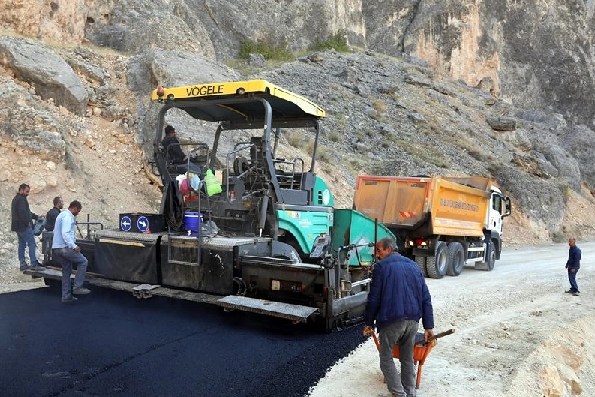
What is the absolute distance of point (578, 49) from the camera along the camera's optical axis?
174 ft

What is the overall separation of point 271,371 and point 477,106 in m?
32.0

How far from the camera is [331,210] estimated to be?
7.88 metres

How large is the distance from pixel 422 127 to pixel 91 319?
2271 centimetres

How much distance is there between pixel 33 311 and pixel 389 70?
29.2m

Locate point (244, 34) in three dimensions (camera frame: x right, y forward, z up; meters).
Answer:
(-3.03, 30.04, 9.27)

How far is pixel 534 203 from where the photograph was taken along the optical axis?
24.9m

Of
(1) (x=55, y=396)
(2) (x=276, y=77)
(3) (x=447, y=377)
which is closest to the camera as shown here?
(1) (x=55, y=396)

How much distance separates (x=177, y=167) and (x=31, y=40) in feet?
29.7

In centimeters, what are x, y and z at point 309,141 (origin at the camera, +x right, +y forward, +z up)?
(41, 2007, 212)

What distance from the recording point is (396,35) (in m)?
43.2

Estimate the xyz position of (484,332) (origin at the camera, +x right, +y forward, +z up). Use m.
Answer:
(2.31, 7.12, -1.67)

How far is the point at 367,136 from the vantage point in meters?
23.8

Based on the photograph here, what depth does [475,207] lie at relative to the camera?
13.9 metres

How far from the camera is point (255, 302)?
5.90m

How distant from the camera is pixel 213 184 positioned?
22.4 ft

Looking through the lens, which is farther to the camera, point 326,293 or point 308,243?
point 308,243

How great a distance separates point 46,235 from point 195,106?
3036mm

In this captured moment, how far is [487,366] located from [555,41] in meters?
53.1

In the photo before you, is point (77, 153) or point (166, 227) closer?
point (166, 227)

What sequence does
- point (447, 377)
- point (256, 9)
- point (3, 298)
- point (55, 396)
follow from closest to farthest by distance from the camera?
point (55, 396), point (447, 377), point (3, 298), point (256, 9)

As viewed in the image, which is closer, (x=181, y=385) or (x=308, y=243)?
(x=181, y=385)

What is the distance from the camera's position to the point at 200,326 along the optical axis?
6.36 metres
